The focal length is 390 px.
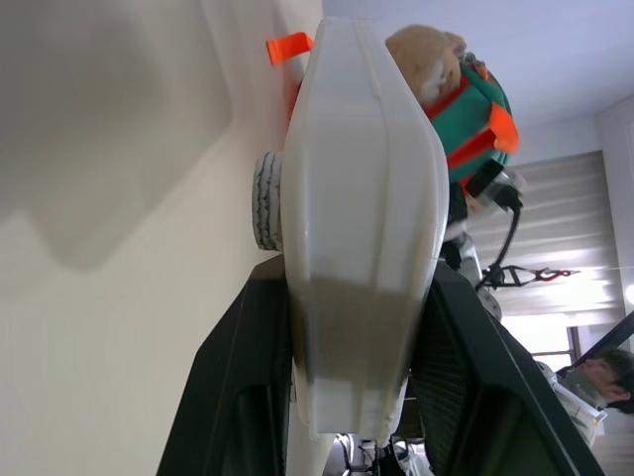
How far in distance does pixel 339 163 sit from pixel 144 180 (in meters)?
0.104

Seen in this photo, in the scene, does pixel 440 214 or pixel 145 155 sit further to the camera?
pixel 145 155

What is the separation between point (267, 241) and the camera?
0.080 meters

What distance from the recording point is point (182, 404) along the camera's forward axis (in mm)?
62

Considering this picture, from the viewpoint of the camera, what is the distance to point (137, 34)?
147mm

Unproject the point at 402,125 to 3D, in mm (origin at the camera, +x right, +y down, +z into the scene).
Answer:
(15, -20, 69)

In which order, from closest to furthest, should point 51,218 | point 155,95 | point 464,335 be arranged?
point 464,335
point 51,218
point 155,95

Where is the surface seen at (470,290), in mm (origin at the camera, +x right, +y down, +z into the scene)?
(28, 9, 71)

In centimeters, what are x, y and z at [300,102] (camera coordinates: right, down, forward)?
(-0.3, -2.6, 7.5)

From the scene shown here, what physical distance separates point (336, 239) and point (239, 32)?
0.673 feet

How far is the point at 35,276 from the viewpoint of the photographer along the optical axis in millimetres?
105

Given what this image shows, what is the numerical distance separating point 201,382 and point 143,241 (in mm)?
92

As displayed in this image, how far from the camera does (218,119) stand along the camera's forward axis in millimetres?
196

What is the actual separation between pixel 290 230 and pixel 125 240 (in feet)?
0.297

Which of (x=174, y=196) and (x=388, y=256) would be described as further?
(x=174, y=196)

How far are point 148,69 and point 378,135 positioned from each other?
0.401 feet

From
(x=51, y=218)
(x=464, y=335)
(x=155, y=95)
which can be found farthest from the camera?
(x=155, y=95)

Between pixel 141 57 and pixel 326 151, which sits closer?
pixel 326 151

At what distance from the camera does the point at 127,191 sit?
136mm

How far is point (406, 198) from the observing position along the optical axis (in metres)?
0.065

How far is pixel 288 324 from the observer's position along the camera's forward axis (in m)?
0.073

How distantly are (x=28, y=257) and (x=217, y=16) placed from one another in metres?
0.159

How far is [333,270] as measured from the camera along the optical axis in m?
0.068
